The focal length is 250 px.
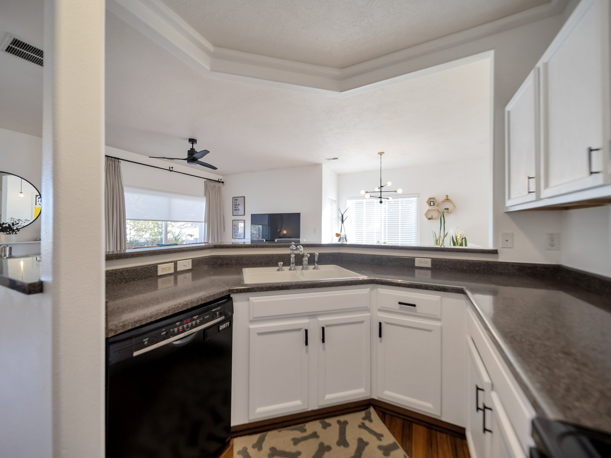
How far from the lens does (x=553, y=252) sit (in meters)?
1.56

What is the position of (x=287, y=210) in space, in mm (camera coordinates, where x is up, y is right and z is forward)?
(407, -419, 5508)

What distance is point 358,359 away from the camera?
152cm

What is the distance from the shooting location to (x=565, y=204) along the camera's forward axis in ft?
4.02

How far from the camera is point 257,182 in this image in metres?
5.82

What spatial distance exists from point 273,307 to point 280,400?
54 centimetres

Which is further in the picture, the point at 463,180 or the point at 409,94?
the point at 463,180

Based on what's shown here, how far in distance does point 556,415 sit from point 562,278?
1.54 metres

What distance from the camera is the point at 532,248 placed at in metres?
1.61

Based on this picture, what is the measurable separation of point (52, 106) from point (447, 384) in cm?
200

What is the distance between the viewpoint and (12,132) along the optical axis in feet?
10.3

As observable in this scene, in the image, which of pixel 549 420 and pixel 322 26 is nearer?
pixel 549 420

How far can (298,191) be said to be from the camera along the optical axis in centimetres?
538

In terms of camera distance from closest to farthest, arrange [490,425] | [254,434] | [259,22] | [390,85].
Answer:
[490,425]
[254,434]
[259,22]
[390,85]

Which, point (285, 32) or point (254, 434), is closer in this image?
point (254, 434)

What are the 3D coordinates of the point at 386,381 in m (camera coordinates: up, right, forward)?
(-0.93, 0.49, 1.51)

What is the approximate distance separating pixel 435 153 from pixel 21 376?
5.34 meters

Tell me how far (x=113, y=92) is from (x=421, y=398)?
3564 millimetres

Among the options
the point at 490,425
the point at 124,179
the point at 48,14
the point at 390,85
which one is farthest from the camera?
the point at 124,179

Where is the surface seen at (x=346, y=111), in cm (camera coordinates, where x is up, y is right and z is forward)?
(135, 47, 282)

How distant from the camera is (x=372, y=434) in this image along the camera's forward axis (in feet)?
4.53

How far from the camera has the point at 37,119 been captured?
9.42ft

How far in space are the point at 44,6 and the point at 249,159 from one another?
13.8 ft
